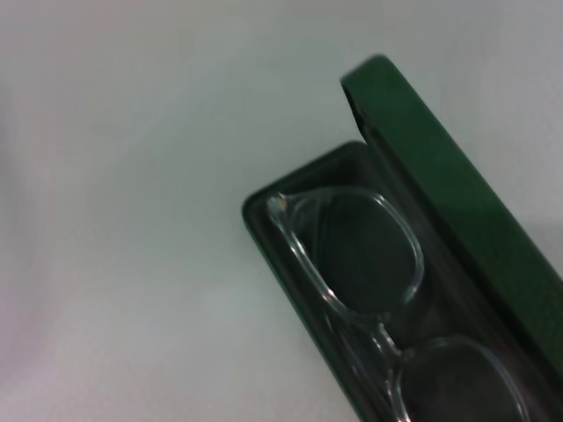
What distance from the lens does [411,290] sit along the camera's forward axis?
0.702ft

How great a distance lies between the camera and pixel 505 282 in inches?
5.87

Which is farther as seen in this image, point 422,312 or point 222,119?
point 222,119

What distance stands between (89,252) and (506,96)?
0.21 meters

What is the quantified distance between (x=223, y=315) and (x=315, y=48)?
0.14 meters

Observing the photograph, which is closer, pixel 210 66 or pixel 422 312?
pixel 422 312

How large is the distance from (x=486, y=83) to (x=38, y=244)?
8.94 inches

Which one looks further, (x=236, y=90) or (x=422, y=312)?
(x=236, y=90)

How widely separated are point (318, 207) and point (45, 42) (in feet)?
0.54

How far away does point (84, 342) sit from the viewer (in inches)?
8.72

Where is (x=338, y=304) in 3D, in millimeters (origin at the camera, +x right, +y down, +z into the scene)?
(20, 37, 210)

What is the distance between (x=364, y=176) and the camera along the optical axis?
0.738 feet

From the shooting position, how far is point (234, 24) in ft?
0.91

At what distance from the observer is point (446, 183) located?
0.16m

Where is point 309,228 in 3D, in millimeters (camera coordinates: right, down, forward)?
(9, 7, 219)

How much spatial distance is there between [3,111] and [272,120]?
0.419 feet

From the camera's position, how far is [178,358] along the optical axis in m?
0.22

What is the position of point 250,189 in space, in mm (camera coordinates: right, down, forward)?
(-17, -11, 247)

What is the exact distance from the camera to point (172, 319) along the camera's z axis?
226mm

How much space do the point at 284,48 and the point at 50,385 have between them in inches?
7.44

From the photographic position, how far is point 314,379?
0.22 meters
